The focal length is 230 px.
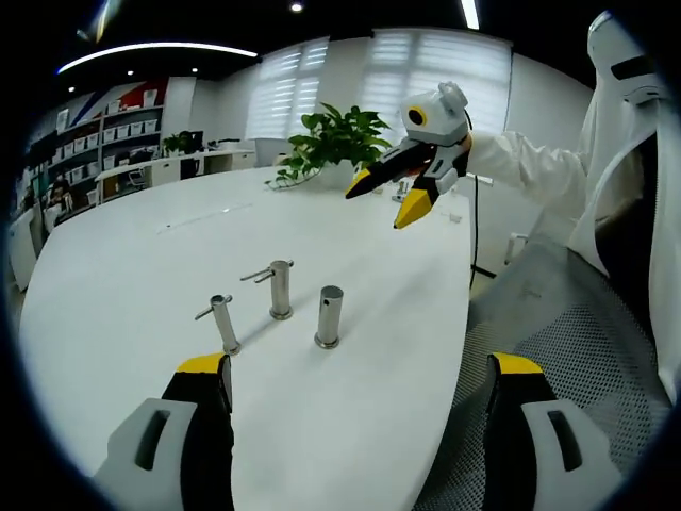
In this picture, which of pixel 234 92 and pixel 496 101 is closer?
pixel 496 101

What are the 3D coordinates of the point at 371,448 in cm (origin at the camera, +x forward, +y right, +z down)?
(12.8, 1.3, 14.6)

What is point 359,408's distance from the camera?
0.161m

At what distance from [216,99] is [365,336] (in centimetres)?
597.9

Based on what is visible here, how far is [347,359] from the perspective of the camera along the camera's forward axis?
0.207m

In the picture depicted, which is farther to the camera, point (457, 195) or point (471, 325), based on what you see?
point (457, 195)

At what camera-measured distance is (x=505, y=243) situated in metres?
1.998

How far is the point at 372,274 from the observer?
359mm

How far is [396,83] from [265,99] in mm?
2299

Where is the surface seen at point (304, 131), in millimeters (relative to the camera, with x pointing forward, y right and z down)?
(2742, -698, -1798)

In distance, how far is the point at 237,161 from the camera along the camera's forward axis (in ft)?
8.627

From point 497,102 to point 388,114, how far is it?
124.5 centimetres

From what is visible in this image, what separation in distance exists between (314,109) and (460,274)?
10.139 feet

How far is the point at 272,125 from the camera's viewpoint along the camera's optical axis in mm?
2976

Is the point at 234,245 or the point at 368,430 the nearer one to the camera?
the point at 368,430

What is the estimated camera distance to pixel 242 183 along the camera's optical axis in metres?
0.785

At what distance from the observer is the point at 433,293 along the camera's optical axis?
0.338m

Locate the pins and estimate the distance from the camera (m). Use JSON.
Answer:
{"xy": [280, 289], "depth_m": 0.220}
